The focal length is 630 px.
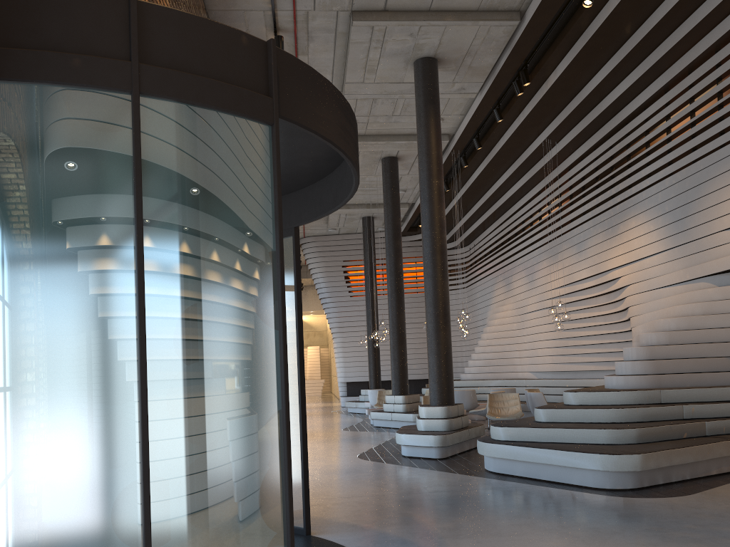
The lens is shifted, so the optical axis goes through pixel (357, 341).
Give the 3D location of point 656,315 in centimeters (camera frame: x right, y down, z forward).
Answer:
(438, -38, 920)

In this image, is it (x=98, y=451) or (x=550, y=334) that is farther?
(x=550, y=334)

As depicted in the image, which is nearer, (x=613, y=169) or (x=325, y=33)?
(x=325, y=33)

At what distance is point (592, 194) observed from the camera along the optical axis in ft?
38.2

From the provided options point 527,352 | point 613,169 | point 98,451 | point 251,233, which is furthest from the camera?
point 527,352

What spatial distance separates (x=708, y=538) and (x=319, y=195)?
3717 millimetres

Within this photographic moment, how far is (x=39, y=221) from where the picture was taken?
2.30 meters

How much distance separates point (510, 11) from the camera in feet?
28.4

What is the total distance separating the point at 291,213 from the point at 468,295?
16476 millimetres

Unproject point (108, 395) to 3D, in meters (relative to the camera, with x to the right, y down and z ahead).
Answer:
(-0.93, 0.20, 2.34)

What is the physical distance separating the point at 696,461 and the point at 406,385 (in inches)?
300

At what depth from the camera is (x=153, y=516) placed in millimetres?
2377

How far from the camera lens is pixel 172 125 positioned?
2.50m

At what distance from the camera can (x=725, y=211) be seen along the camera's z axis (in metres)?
7.99

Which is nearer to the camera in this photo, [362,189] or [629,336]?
[629,336]

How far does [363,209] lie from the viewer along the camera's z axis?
18392 mm

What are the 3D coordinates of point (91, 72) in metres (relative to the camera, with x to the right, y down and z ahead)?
(-1.00, -1.01, 2.36)

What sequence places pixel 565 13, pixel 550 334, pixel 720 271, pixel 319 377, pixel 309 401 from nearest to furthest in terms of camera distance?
pixel 720 271, pixel 565 13, pixel 550 334, pixel 309 401, pixel 319 377

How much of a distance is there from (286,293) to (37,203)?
2.88 metres

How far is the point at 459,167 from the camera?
15.2 meters

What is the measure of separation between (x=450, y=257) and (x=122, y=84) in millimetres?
20194

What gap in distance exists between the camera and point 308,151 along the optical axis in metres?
4.10

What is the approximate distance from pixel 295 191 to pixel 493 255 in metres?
14.3
